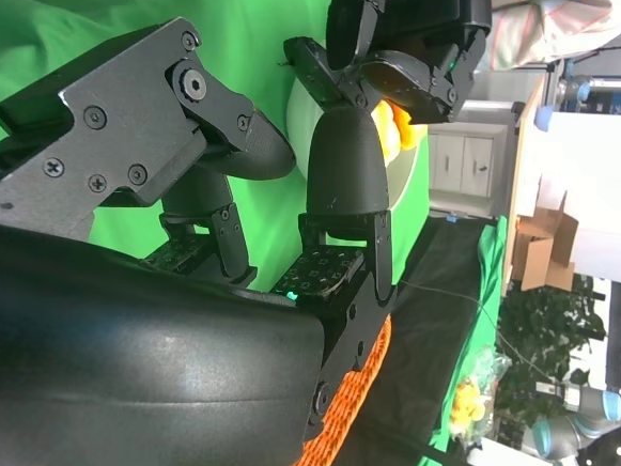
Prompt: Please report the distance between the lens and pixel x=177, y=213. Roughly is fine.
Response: The camera is separated from pixel x=177, y=213 by 6 inches.

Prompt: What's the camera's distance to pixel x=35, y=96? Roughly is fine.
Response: The camera sees pixel x=35, y=96 at a depth of 3 inches.

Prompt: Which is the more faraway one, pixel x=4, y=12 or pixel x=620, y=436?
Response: When pixel x=4, y=12 and pixel x=620, y=436 are compared by camera distance, the farther is pixel x=620, y=436.

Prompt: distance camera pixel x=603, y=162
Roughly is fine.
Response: The estimated depth of pixel x=603, y=162 from the camera is 89 inches.

